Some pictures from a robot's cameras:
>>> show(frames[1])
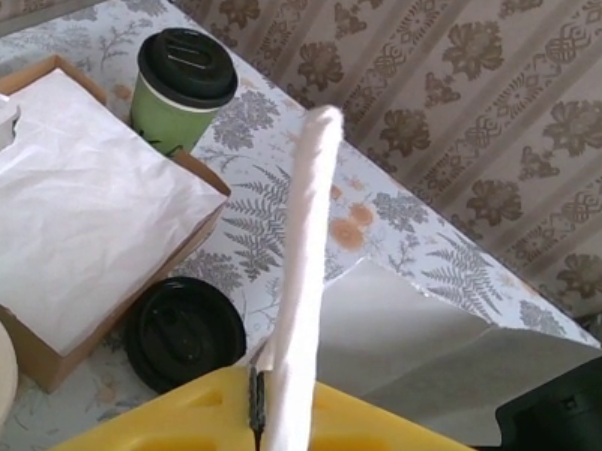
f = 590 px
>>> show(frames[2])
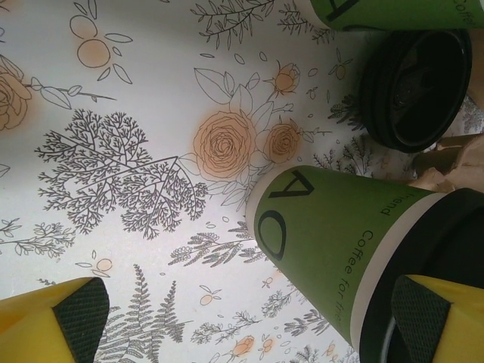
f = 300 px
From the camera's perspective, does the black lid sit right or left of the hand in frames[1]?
left

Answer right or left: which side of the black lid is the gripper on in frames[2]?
left

